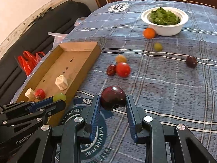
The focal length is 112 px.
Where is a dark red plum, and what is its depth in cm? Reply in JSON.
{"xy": [113, 100], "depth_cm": 11.3}
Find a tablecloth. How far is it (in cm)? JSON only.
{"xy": [181, 89], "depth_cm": 18.7}
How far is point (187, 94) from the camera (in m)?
0.175
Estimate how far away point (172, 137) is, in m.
0.062
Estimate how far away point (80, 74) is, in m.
0.266
